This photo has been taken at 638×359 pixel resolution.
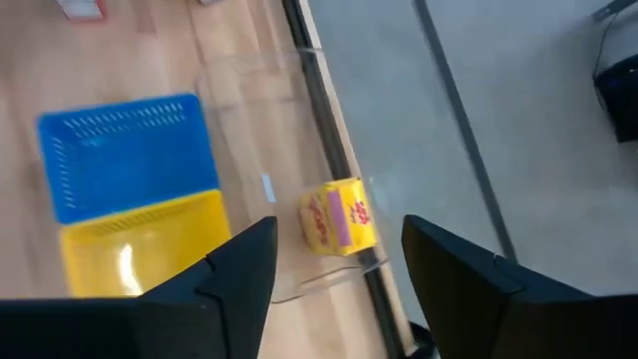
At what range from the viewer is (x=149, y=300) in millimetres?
37

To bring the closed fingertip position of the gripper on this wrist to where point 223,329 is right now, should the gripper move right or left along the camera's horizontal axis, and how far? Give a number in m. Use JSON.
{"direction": "left", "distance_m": 0.028}

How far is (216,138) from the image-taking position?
1.393ft

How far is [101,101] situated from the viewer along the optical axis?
392mm

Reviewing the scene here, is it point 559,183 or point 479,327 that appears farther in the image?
point 559,183

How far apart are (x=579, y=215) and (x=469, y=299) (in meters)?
2.25

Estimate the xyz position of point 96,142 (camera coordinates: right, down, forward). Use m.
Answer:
(-0.255, -0.043, 0.372)

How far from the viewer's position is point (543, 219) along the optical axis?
170.4 centimetres

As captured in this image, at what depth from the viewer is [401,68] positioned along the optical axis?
64.32 inches

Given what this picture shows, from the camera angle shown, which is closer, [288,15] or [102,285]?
[102,285]

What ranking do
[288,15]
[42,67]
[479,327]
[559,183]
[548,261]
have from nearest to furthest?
[479,327] → [42,67] → [288,15] → [548,261] → [559,183]

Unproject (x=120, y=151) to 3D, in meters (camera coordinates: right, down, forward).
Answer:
(-0.233, -0.033, 0.383)

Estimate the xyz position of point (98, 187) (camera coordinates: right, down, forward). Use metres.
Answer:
(-0.250, 0.010, 0.368)

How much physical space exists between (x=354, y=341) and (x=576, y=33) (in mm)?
2672

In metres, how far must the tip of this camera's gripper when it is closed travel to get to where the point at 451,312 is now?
0.04

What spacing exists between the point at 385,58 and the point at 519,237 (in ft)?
3.72

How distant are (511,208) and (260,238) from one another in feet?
6.15

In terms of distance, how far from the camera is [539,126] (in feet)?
6.06

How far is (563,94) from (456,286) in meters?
2.47

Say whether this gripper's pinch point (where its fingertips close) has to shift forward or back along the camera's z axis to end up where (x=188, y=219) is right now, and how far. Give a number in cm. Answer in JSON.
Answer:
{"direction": "forward", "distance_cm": 27.9}

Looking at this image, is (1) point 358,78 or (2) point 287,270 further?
(1) point 358,78

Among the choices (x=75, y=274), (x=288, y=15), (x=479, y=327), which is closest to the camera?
(x=479, y=327)

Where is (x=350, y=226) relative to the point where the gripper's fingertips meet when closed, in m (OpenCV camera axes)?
(0.023, 0.028, 0.206)

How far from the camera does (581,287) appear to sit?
167.6 cm

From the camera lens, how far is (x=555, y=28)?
2082 millimetres

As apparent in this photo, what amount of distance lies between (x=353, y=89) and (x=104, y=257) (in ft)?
4.37

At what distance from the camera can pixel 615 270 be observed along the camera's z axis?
1.77 metres
